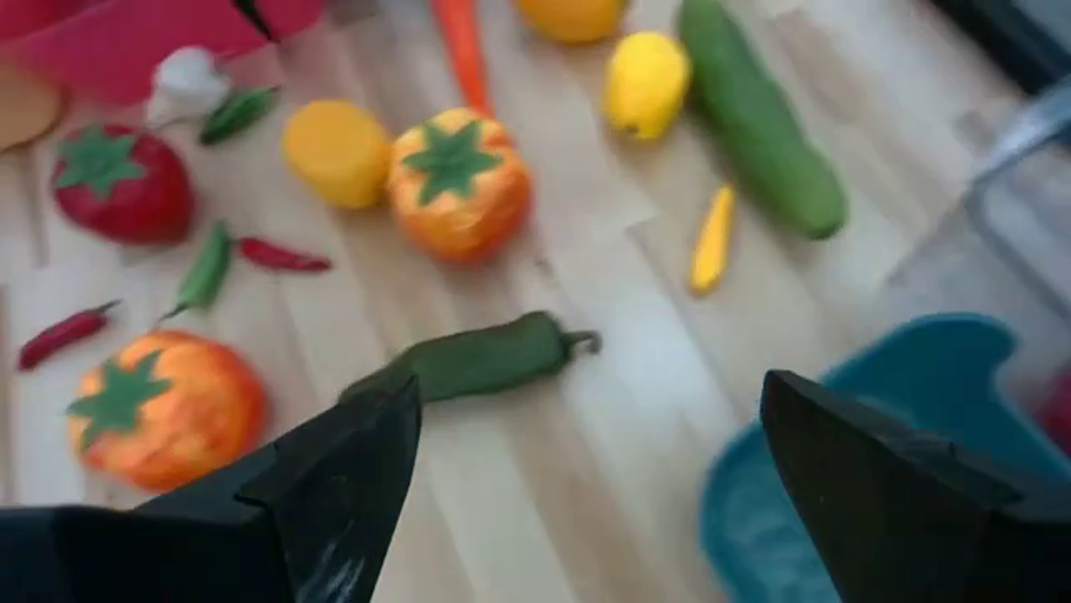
In the real world, how wide is the yellow squash at (648, 69)?
a) 0.072 metres
b) 0.119 metres
c) 0.044 metres
d) 0.197 metres
c
What distance separates the dark green pepper at (471, 362) from the camera?
a) 0.145 metres
b) 0.265 metres
b
In the real world, how long is the yellow squash at (648, 69)?
a) 0.292 metres
b) 0.028 metres
c) 0.062 metres
d) 0.134 metres
c
